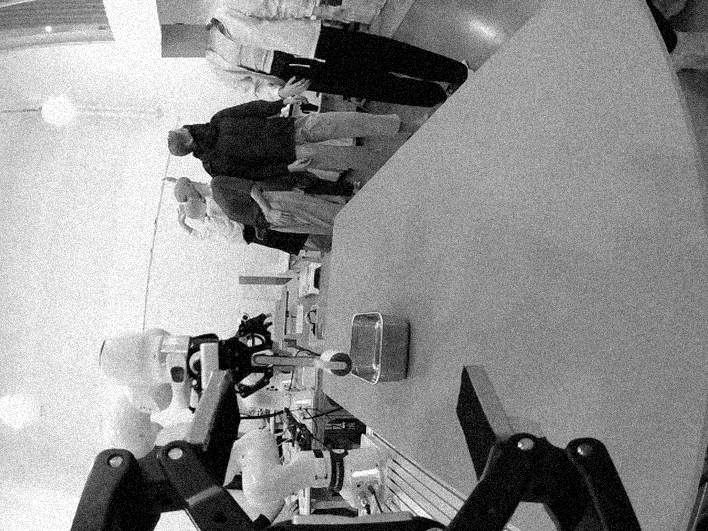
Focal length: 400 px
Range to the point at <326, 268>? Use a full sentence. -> Along the camera's viewing axis, the point at <326, 268> is 240 cm out.
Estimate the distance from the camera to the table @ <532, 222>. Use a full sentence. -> The distance from the camera to the table @ <532, 222> comes out to 41 cm.
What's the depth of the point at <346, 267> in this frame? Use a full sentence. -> Relative to the camera, the point at <346, 267> sits at a depth of 113 cm.
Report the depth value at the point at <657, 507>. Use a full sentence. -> The point at <657, 507> appears at a camera distance of 20 cm.
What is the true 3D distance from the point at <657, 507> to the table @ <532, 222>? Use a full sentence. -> Measured in 3D, the distance from the point at <657, 507> to the table @ <532, 222> is 31 cm.
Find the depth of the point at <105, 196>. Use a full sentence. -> The distance from the camera to the point at <105, 196> comes out to 386 cm.
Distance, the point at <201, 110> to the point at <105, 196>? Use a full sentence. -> Taking depth into account, the point at <201, 110> and the point at <105, 196> are 151 cm apart.
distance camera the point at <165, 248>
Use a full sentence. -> As far as I can tell, the point at <165, 248> is 406 cm from the camera.
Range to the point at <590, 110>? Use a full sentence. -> Relative to the camera, the point at <590, 110> sits at a depth of 33 cm.
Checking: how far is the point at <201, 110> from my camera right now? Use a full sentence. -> The camera depth at the point at <201, 110> is 425 cm.
